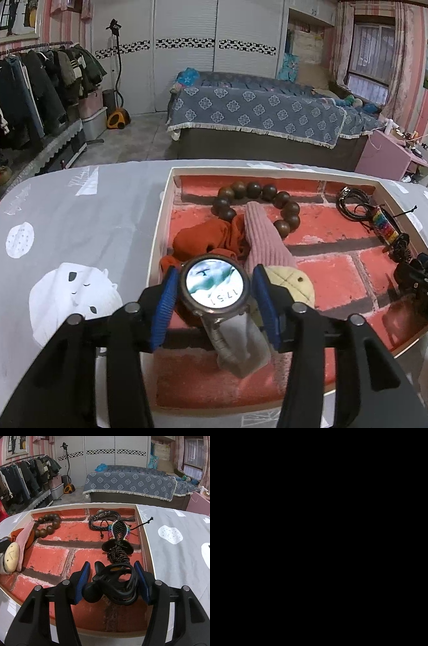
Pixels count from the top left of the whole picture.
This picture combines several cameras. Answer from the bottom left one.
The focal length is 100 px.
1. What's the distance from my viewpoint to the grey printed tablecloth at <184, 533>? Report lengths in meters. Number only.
0.177
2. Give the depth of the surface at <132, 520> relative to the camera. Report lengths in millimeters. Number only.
222
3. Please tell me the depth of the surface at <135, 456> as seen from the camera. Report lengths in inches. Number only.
83.5
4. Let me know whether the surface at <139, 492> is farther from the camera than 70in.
no
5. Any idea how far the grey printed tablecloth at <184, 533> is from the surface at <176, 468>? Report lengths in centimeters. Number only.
340.4
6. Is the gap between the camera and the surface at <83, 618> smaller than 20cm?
yes
